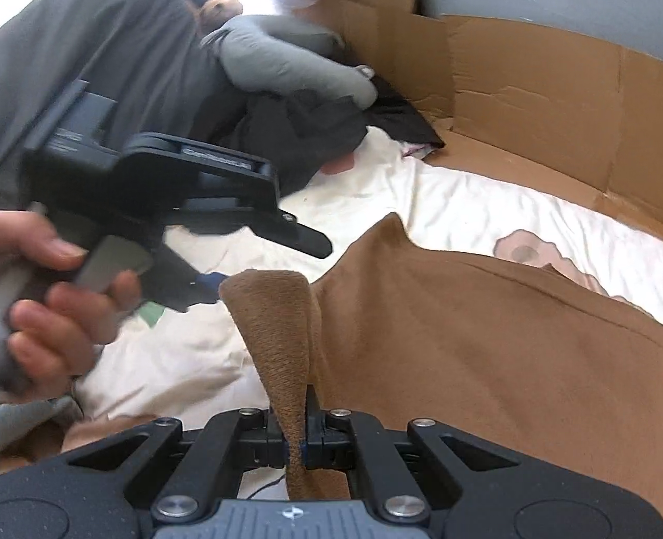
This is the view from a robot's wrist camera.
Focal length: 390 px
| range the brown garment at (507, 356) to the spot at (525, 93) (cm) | 43.8 |
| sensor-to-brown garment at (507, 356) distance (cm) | 27.9 |
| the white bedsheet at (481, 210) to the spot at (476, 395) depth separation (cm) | 16.9 |
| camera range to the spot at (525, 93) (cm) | 50.0 |
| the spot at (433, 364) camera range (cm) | 28.6 |
